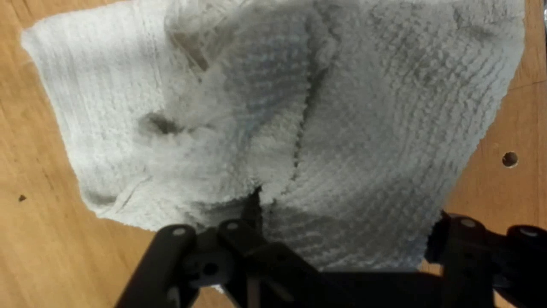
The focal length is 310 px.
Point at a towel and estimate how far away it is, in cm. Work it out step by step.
Pixel: (319, 101)
Endpoints: (62, 135), (483, 135)
Apparent span = 483 - 62 = 421 px
Physical span ≈ 19.5 cm
Depth = focal length * physical span / apparent span = 310 * 19.5 / 421 = 14.4 cm
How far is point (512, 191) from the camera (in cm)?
18.1
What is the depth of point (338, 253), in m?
0.131
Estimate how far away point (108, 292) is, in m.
0.192
